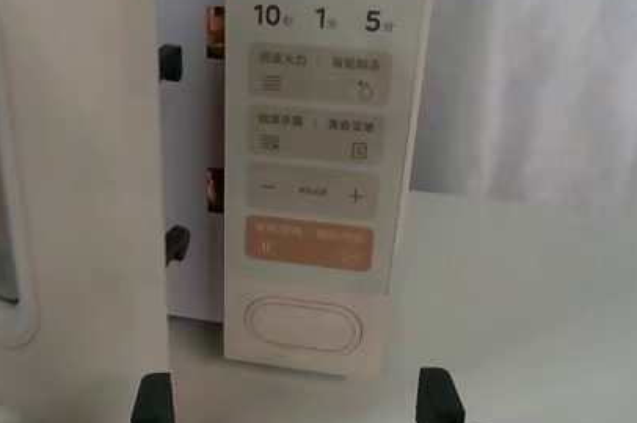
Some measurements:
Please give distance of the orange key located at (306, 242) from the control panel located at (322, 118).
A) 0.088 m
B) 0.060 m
B
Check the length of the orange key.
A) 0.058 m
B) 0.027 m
A
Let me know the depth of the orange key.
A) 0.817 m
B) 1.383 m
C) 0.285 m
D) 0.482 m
C
